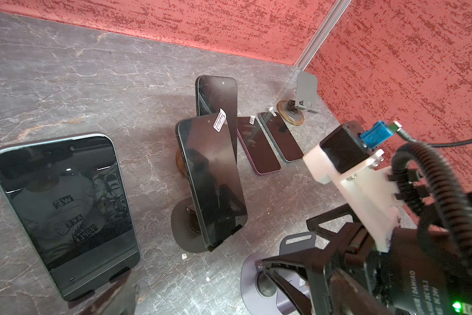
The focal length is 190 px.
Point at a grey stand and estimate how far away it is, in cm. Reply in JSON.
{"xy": [186, 230], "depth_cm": 28.7}
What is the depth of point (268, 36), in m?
0.665
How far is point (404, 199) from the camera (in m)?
0.142
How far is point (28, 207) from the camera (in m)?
0.140
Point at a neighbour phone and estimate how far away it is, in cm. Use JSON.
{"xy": [256, 146], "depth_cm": 43.6}
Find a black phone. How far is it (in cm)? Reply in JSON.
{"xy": [57, 178], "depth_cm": 14.6}
